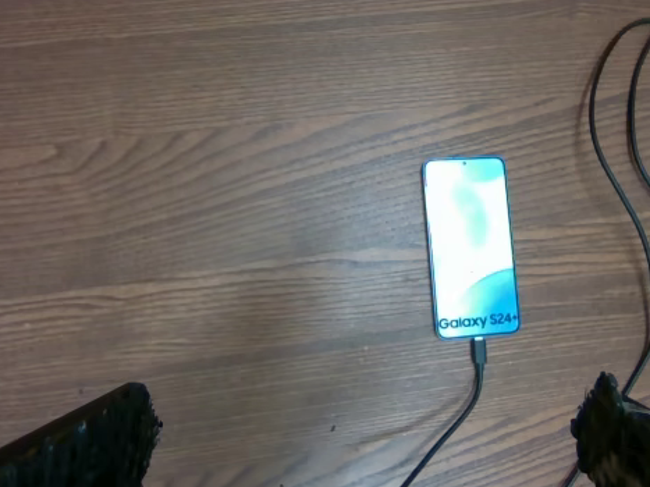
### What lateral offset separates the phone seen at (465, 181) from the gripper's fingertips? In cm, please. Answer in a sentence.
Lining my fingers up with the phone seen at (465, 181) takes a sideways move of 8.0 centimeters to the right.

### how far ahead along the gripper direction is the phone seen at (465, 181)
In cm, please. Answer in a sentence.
The remaining forward travel before the fingers are even with the phone seen at (465, 181) is 31.7 centimeters.

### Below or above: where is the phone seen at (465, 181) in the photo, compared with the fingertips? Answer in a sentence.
The phone seen at (465, 181) appears above the fingertips in the photo.

